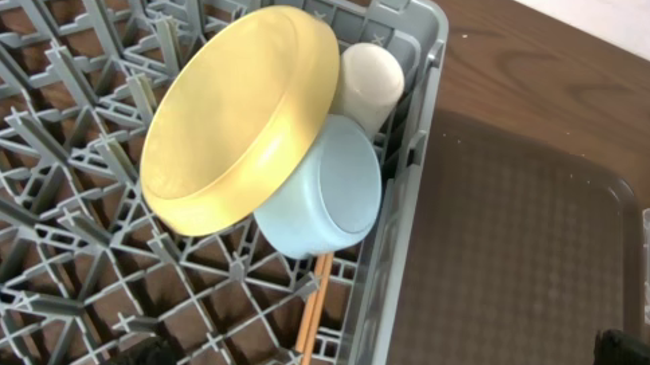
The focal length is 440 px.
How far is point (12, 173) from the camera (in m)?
0.33
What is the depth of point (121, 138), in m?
0.37
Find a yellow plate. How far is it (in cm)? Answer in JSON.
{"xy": [243, 109], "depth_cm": 27.4}
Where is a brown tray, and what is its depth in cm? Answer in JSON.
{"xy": [524, 278], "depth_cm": 45.5}
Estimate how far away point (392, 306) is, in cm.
30.5
